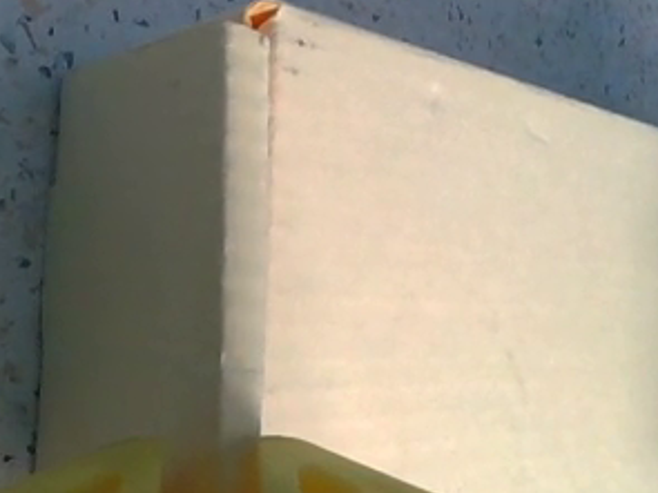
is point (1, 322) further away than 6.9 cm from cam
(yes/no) yes
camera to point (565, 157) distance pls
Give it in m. 0.144 m
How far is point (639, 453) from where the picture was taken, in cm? 16.1 cm
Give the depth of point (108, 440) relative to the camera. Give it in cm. 10.5 cm
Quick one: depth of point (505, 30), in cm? 24.2 cm
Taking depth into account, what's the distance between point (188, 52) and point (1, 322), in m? 0.046 m
